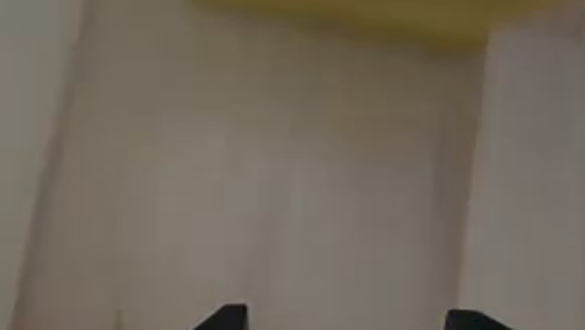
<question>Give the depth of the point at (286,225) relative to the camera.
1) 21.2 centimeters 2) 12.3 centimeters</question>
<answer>1) 21.2 centimeters</answer>
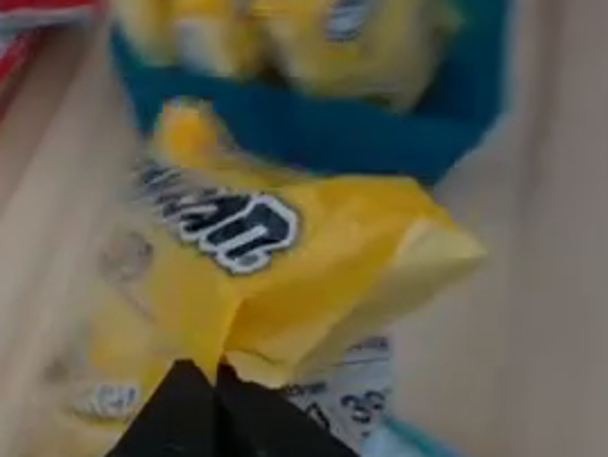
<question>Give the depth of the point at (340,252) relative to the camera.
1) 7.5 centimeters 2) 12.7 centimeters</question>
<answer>2) 12.7 centimeters</answer>
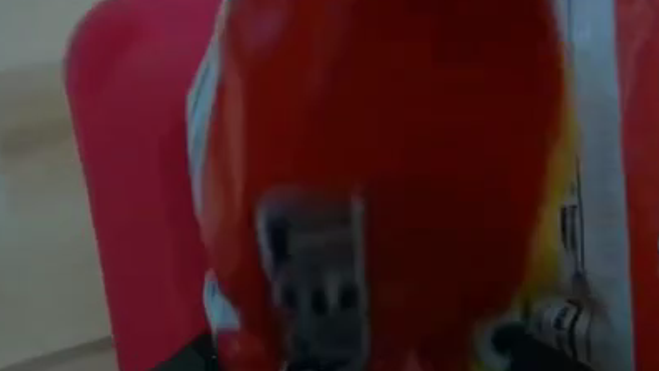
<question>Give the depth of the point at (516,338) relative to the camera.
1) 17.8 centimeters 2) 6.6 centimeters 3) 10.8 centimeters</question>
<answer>2) 6.6 centimeters</answer>
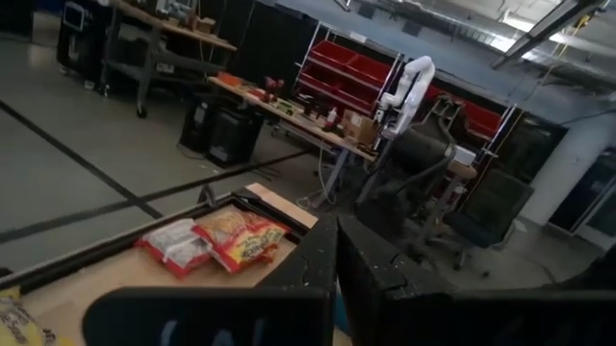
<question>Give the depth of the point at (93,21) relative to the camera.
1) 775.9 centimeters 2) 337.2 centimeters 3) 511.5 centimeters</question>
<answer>2) 337.2 centimeters</answer>
